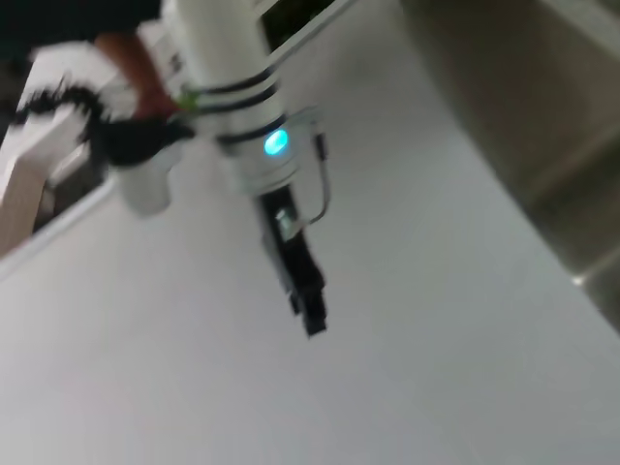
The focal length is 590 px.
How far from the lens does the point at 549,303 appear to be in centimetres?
49.9

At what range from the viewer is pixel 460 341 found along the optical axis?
520mm

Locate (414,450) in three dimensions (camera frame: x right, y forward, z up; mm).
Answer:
(91, 492, -179)

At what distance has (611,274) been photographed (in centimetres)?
50.1

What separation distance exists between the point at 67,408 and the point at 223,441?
263 millimetres

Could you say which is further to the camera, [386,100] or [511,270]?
[386,100]

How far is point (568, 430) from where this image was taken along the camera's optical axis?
0.444 meters

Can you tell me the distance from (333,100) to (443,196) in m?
0.255

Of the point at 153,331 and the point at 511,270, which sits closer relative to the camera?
the point at 511,270

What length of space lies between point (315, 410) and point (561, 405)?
216 millimetres

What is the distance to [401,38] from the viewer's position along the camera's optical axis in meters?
0.792

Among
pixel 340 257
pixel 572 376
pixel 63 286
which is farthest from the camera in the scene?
pixel 63 286

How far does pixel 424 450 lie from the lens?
1.600 feet

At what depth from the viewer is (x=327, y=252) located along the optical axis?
656 mm

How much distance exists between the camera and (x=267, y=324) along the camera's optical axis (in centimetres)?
64.7

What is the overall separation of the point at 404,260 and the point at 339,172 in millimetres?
166

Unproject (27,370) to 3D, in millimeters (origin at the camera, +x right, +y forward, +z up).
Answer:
(-385, 833, -190)

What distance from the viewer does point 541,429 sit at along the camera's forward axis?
45.3cm

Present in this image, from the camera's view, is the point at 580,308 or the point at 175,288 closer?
the point at 580,308

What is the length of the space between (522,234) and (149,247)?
20.11 inches

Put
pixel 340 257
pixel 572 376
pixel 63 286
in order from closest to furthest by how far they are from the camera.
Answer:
pixel 572 376
pixel 340 257
pixel 63 286

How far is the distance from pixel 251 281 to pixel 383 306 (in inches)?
7.16

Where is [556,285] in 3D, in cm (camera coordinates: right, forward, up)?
(21.4, 50.5, -4.3)
